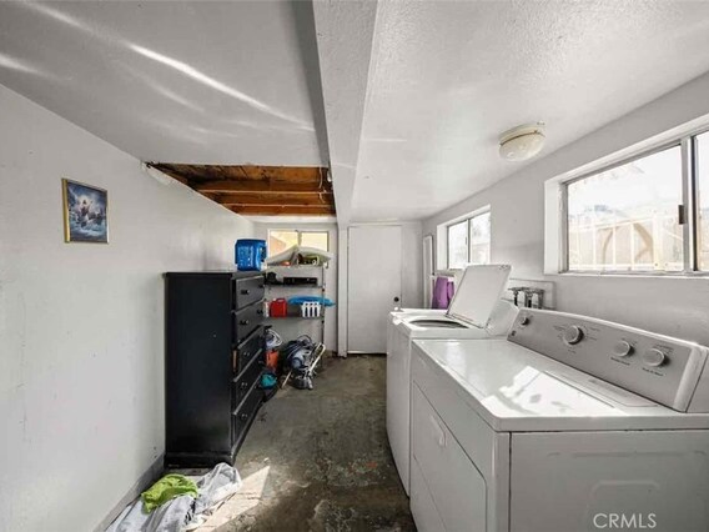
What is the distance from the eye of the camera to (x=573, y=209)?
1754mm

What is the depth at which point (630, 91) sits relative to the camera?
3.74ft

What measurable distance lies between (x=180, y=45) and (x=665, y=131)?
183cm

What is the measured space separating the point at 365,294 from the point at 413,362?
8.97 ft

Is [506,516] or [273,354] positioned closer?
[506,516]

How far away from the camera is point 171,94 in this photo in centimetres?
99

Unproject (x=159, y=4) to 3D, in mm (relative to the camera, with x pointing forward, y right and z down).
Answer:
(635, -491, -652)

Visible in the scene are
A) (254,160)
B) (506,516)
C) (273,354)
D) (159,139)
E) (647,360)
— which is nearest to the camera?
(506,516)

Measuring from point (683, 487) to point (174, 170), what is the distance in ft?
9.17

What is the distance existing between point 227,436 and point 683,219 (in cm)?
274

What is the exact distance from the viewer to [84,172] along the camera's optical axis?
47.3 inches

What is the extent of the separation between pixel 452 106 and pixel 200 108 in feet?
3.55

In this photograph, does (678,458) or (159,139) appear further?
(159,139)

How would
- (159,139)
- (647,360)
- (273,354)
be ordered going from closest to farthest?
(647,360) → (159,139) → (273,354)

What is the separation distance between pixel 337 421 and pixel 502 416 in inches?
80.3

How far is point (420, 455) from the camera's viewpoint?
1.35m

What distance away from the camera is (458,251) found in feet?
11.3

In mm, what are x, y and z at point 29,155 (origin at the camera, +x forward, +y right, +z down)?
(964, -1285, -434)

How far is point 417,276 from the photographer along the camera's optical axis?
4.30 m

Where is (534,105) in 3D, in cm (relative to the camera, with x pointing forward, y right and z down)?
(121, 77, -69)

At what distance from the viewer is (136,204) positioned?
1550 millimetres

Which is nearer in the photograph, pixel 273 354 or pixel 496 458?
pixel 496 458

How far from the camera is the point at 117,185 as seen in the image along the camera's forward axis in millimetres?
1409
